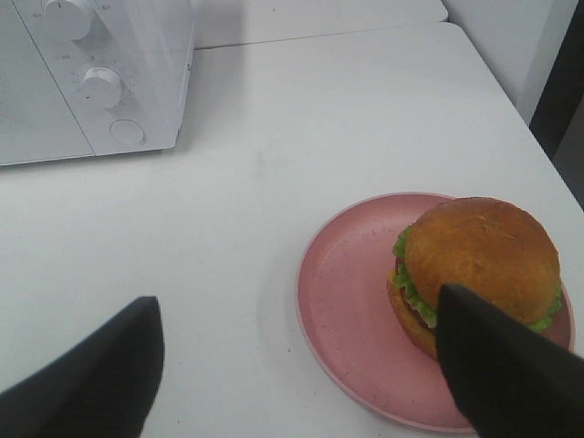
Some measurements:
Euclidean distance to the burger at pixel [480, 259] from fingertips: 18 centimeters
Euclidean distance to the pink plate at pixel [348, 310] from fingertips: 27 centimeters
